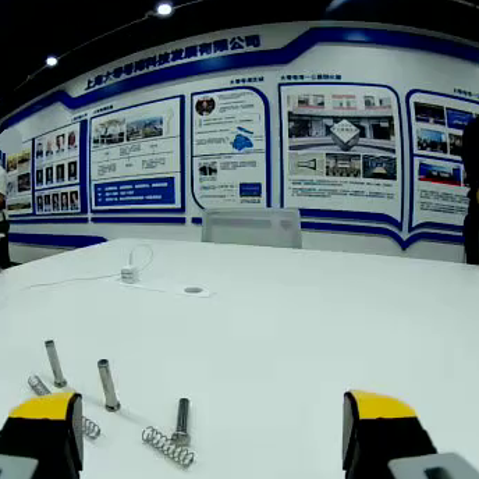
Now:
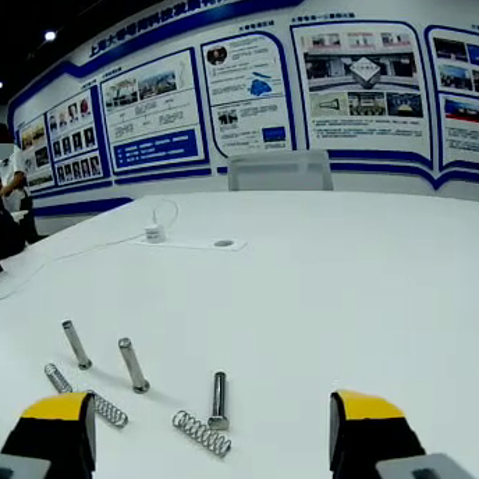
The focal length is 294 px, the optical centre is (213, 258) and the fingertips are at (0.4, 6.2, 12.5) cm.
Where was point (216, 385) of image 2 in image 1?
[180, 409]
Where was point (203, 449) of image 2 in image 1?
[169, 460]
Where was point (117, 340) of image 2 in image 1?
[96, 361]
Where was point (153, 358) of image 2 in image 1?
[125, 382]
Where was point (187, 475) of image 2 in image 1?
out of view
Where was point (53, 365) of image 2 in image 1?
[37, 377]
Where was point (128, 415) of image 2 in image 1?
[101, 428]
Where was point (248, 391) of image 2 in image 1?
[211, 416]
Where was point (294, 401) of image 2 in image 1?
[257, 424]
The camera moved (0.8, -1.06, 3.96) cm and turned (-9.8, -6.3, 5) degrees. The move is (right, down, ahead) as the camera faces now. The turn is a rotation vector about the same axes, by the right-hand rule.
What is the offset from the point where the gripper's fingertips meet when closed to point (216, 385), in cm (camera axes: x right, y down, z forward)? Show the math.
Same point in image 1: (180, 409)
Lens distortion: too large to triangulate
Estimated depth: about 23.3 cm
Right of the camera: about 0.2 cm
Down from the camera: about 10.8 cm
Offset = (right, down, depth) - fingertips = (0.2, 10.8, 23.3) - (0.4, 6.2, 12.5) = (-0.2, 4.6, 10.8) cm
Is that point where the fingertips would close? no
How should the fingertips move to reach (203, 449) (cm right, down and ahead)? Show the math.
Same point in image 1: (169, 460)
Lens distortion: too large to triangulate
Estimated depth: about 18.8 cm
Right of the camera: about -0.8 cm
Down from the camera: about 14.3 cm
Offset = (right, down, depth) - fingertips = (-0.8, 14.3, 18.8) - (0.4, 6.2, 12.5) = (-1.2, 8.1, 6.3) cm
Is that point where the fingertips would close? no
